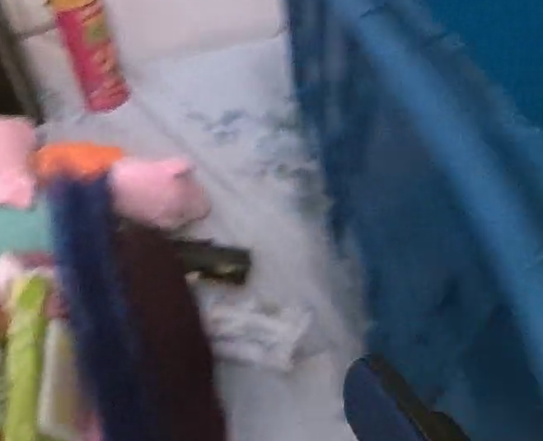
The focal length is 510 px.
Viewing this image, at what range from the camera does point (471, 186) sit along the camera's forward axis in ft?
0.613

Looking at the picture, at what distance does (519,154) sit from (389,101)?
82 millimetres

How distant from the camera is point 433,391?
0.247 m

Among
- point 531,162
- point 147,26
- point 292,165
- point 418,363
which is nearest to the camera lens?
point 531,162

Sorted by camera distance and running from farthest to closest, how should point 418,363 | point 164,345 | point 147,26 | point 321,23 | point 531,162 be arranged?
point 147,26
point 164,345
point 321,23
point 418,363
point 531,162

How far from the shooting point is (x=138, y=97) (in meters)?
0.702

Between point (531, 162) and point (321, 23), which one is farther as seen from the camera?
point (321, 23)

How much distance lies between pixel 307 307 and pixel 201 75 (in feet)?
1.343

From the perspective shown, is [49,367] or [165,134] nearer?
[49,367]

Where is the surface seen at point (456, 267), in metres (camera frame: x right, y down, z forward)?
(0.078, 0.019, 0.202)

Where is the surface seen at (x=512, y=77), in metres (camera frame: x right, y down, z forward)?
(0.311, -0.169, 0.570)

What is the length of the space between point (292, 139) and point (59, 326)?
37.3cm

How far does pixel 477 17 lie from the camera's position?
0.502 meters

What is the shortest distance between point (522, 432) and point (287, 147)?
0.501m

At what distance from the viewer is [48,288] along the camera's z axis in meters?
0.384

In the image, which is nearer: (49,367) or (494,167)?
(494,167)

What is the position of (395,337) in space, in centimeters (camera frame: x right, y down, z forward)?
(8.0, 7.2, 30.8)

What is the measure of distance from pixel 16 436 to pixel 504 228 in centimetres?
32.3

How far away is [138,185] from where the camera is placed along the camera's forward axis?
46.0cm

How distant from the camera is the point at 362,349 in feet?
1.493

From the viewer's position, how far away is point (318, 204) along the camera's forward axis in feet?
1.851

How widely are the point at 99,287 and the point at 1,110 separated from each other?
37.6 cm

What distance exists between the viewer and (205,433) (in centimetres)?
37.3
